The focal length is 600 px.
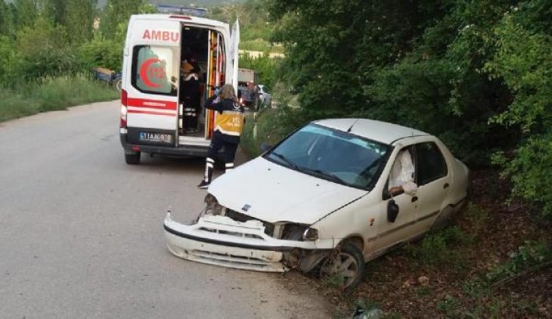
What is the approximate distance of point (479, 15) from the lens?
6.70 meters

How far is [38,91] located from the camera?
1011 inches

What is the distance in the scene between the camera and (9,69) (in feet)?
119

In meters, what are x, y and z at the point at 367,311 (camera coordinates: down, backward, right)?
(1.23, -4.84, 0.74)

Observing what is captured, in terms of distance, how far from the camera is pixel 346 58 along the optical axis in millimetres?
11492

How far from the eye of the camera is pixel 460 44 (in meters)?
6.48

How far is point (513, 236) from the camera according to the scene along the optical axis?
725 centimetres

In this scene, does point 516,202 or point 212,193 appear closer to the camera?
point 212,193

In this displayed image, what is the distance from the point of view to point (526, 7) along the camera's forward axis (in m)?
5.70

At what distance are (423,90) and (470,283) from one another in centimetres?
335

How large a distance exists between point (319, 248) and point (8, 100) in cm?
1764

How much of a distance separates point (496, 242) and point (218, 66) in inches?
238

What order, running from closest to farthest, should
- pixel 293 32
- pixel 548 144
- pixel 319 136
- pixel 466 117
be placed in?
pixel 548 144
pixel 319 136
pixel 466 117
pixel 293 32

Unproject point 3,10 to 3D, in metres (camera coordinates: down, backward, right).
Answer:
(-15.67, -63.09, -28.60)

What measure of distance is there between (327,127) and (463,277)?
7.60 ft

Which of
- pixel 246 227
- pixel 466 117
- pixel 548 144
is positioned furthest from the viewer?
pixel 466 117

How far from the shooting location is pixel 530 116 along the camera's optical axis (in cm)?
487

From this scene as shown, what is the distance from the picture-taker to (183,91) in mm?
12148

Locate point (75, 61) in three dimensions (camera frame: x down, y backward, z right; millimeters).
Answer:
(-5929, -36406, -12156)

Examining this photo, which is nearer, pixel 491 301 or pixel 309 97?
pixel 491 301

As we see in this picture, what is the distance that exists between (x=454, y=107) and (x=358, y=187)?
6.08 ft

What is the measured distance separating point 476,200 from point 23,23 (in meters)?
63.2
